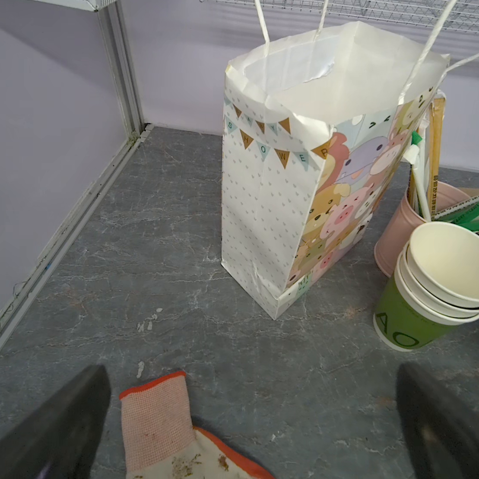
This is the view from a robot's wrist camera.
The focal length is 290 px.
**Question:** In normalised coordinates running from -1 at the left edge to +1 at the right edge, is the cup at column 406, row 220's horizontal coordinate negative or positive?
**Answer:** positive

**Question:** Which vertical edge of the frame is not the closest one to the cup at column 406, row 220, right or left?
**Answer:** left

